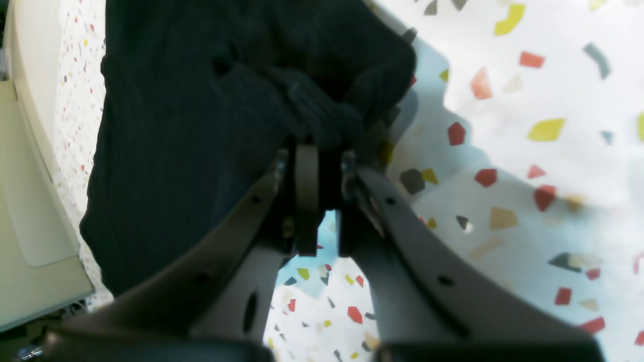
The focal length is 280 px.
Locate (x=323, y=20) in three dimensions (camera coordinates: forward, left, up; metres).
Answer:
(0.146, -0.001, 0.086)

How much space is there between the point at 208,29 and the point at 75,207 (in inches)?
23.92

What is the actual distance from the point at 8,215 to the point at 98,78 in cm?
52.0

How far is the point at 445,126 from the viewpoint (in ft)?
0.453

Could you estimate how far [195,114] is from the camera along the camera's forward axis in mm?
233

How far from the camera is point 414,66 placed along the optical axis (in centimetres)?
13.6

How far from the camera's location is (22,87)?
0.663 metres

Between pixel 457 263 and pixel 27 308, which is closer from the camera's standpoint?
pixel 457 263

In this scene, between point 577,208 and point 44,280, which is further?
point 44,280

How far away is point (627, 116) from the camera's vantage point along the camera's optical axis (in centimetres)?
10.0

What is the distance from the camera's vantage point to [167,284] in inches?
2.18

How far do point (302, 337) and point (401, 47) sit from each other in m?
0.237

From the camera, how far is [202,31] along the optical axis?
208 millimetres

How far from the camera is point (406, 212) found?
0.266 ft

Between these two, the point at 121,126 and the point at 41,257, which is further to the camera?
the point at 41,257

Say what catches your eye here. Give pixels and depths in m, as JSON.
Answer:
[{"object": "beige ledge", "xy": [30, 201], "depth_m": 0.642}, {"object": "t-shirt", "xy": [176, 126], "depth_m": 0.254}]

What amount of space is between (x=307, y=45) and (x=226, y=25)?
0.078 metres

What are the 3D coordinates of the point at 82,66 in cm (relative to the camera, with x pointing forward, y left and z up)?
(40.3, 35.6, 17.1)
